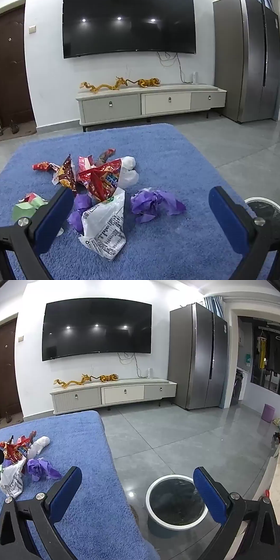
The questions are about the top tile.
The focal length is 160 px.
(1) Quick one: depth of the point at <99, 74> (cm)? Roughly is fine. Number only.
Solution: 165
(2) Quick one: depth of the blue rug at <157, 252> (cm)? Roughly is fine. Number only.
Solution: 19
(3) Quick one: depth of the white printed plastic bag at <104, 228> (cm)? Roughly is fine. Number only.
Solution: 21
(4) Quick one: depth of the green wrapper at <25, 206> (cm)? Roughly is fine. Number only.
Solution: 18
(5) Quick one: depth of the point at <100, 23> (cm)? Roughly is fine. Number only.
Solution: 134
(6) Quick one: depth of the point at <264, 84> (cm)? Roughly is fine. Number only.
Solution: 162
